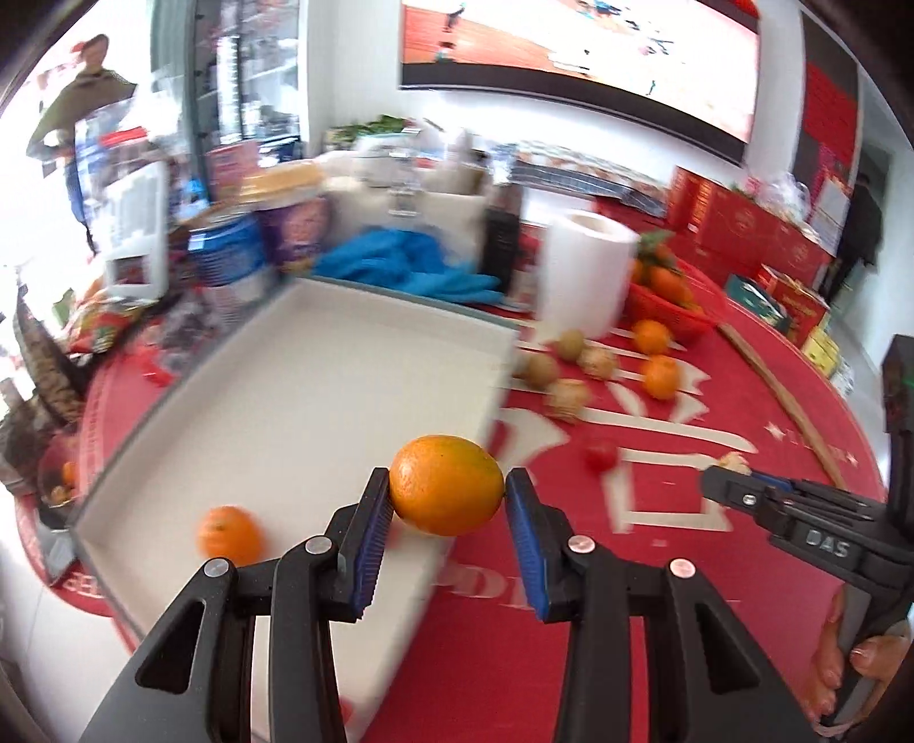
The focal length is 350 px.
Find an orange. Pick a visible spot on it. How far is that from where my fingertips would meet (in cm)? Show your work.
Where the fingertips would meet: at (448, 481), depth ~ 13.1 cm
Orange: at (445, 483), depth ~ 10.4 cm
Forward = object depth - fingertip depth = 10.4 - 13.1 = -2.7 cm
Right of the fingertips ~ -0.1 cm
Down from the fingertips ~ -0.6 cm
Total distance = sqrt(forward**2 + right**2 + down**2) = sqrt((-2.7)**2 + (-0.1)**2 + (-0.6)**2) = 2.8 cm
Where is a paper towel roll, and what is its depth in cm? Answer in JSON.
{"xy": [588, 251], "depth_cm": 24.2}
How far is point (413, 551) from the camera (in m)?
0.164
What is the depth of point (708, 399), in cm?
25.5
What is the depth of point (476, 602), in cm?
14.9
